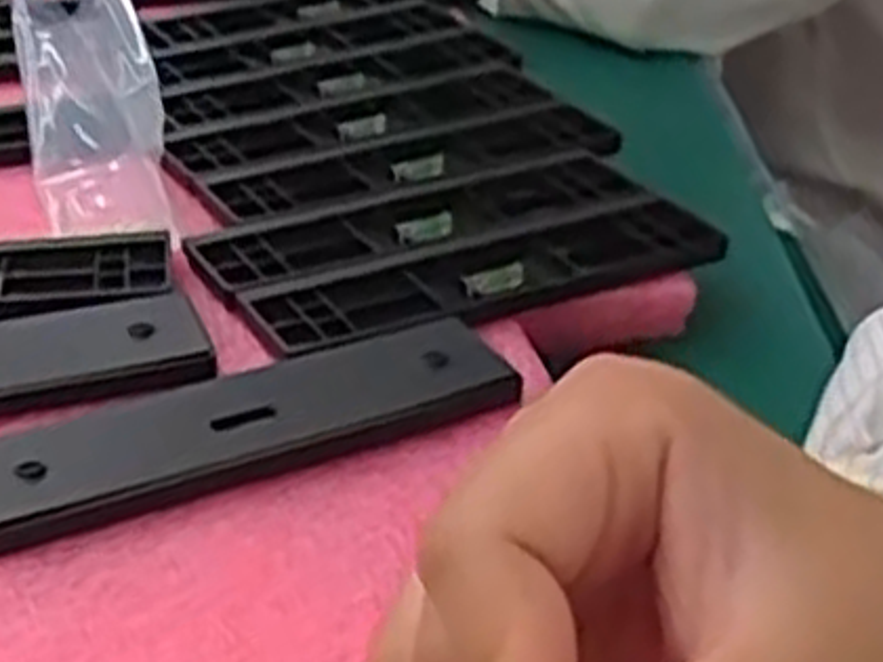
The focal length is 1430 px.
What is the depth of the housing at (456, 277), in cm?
46.0
